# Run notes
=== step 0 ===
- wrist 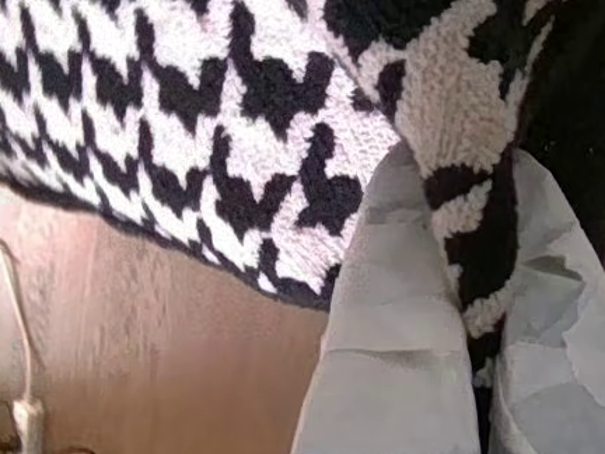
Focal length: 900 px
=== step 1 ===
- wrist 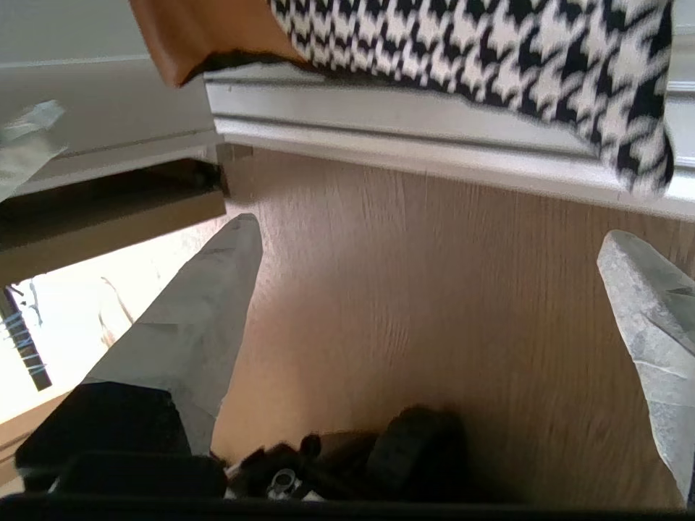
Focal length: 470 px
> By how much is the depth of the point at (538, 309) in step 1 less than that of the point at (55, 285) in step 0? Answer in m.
1.14m
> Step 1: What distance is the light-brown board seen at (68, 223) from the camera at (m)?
About 0.65m
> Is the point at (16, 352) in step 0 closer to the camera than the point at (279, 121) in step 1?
No
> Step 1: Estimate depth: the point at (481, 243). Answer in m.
About 0.47m
